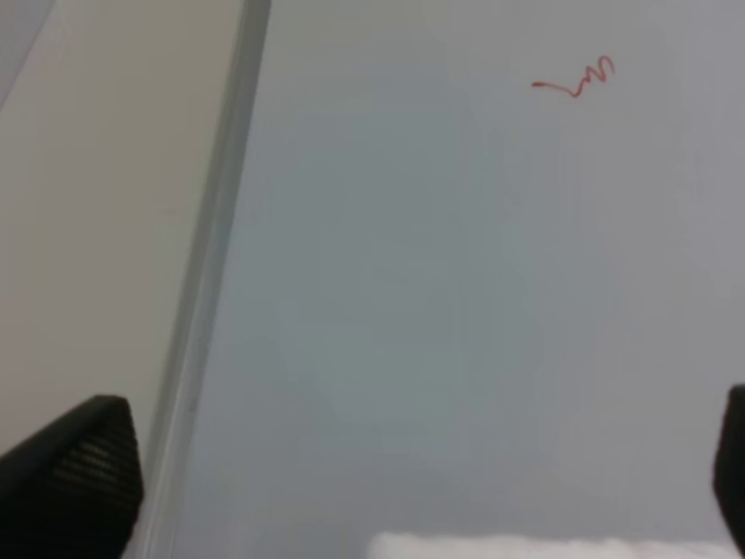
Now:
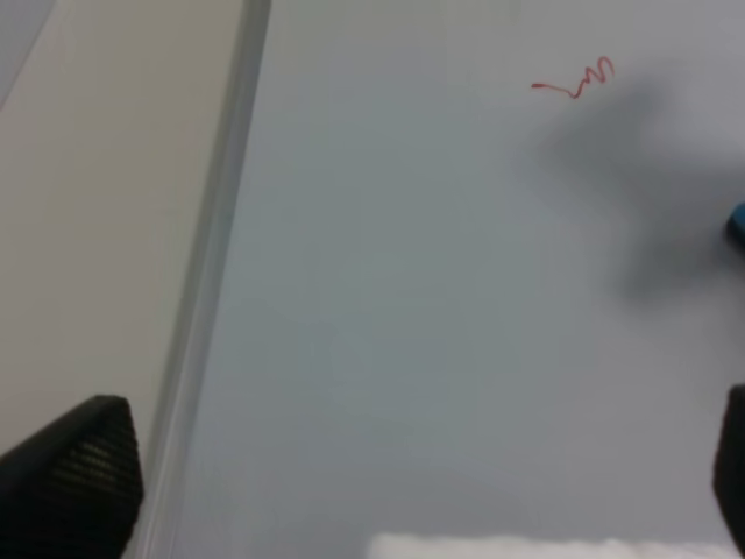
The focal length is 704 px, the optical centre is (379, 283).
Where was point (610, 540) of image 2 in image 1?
[610, 540]
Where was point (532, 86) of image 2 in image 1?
[532, 85]
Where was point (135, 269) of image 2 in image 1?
[135, 270]
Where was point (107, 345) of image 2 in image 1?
[107, 345]
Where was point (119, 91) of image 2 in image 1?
[120, 92]
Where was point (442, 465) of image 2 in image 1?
[442, 464]
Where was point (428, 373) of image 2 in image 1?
[428, 372]
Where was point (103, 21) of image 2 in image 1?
[104, 23]
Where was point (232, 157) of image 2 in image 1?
[232, 158]
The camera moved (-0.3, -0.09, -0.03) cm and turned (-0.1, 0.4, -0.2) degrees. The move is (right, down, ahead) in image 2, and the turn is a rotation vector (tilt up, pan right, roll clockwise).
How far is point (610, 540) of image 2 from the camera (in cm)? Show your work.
In image 1: (610, 540)
Lens distortion: small
Without the rotation = (610, 540) rotated by (0.1, -0.4, 0.2) degrees = (604, 539)
Parallax in x = 604 - 610 = -6 px, too small to triangulate
Depth by eye: about 32.2 cm
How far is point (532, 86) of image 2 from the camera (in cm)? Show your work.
In image 1: (532, 85)
Lens distortion: small
Without the rotation = (532, 85) rotated by (0.1, -0.4, 0.2) degrees = (528, 84)
Parallax in x = 528 - 532 = -4 px, too small to triangulate
Depth by eye: about 50.1 cm
